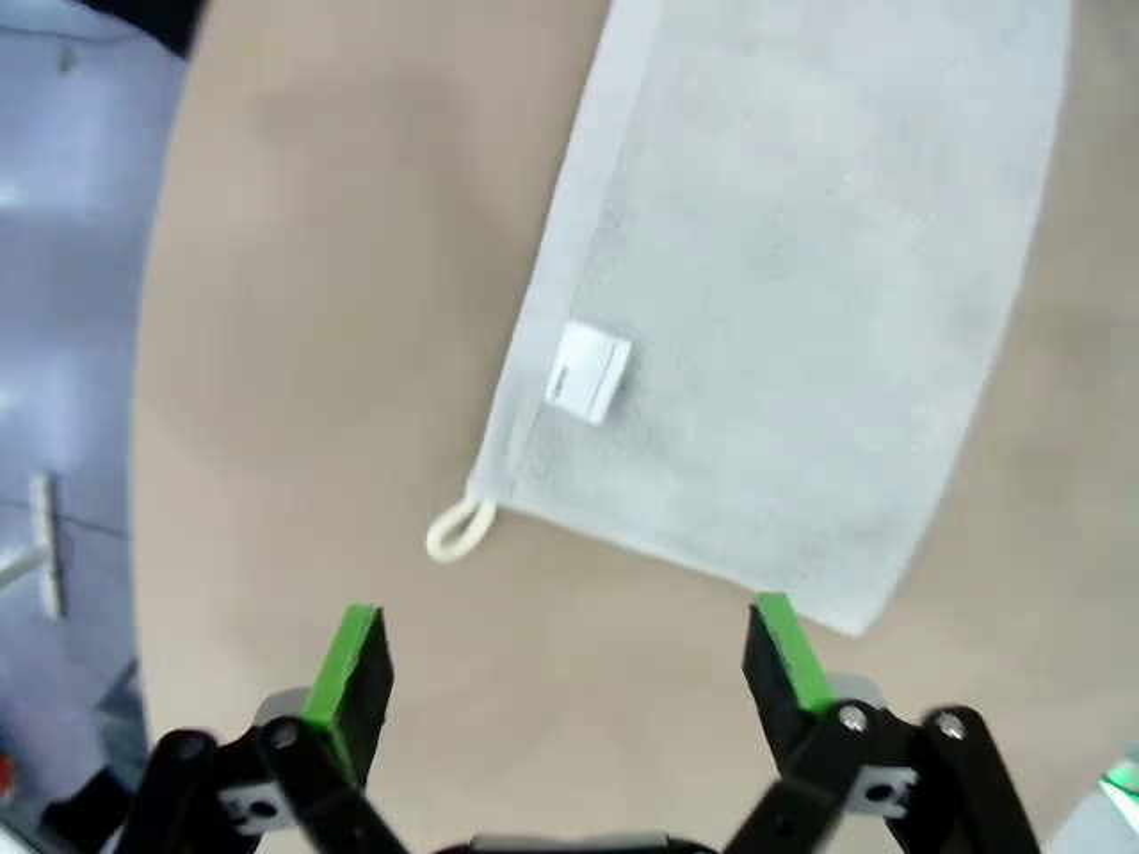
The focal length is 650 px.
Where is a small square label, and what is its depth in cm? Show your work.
Position in the image: (588, 374)
Endpoints: (570, 415), (602, 332)
Apparent size = sqrt((602 - 570)^2 + (415 - 332)^2) = 89 px
Real size ≈ 3.3 cm
Distance from the camera = focal length * real size / apparent size = 650 * 3.3 / 89 = 24.1 cm
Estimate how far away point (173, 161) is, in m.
0.23
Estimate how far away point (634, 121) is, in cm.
20.7
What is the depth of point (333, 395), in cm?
25.1
